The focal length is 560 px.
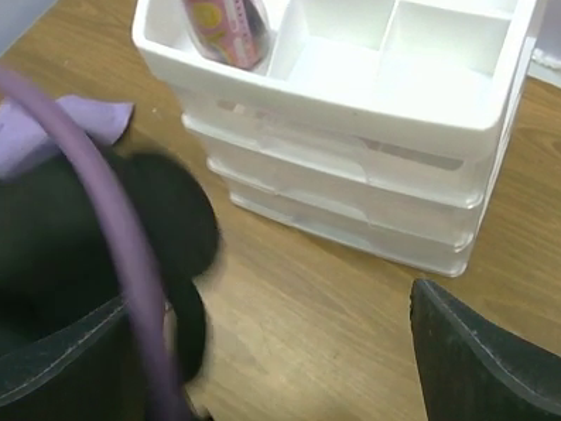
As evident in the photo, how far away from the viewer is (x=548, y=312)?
447 millimetres

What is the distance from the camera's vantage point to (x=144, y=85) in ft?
2.150

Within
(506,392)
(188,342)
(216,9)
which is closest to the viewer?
(506,392)

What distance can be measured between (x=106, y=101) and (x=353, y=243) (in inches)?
13.67

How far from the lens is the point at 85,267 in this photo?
17.3 cm

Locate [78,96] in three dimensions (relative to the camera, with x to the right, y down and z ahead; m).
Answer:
(-0.239, -0.134, 0.669)

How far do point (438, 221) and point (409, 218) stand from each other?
23mm

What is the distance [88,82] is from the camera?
26.67 inches

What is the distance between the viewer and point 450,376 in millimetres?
106

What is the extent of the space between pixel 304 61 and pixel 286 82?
37mm

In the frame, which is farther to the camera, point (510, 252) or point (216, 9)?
point (510, 252)

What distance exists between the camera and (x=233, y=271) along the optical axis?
0.526 m

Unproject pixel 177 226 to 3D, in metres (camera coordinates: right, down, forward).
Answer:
(-0.036, 0.006, 0.197)

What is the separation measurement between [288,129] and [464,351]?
0.909 feet

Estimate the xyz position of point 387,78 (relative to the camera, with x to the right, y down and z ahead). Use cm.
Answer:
(6.2, -7.6, 31.9)

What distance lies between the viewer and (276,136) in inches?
15.03

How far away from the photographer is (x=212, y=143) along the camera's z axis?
443 millimetres

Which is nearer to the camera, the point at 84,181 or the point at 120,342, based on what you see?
the point at 120,342

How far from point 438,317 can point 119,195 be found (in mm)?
103

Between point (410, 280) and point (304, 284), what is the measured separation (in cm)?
9.5

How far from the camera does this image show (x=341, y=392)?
17.95 inches

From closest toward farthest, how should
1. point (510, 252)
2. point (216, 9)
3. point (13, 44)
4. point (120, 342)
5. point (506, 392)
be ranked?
point (506, 392) < point (120, 342) < point (216, 9) < point (510, 252) < point (13, 44)

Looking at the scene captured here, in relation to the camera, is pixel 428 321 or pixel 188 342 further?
pixel 188 342
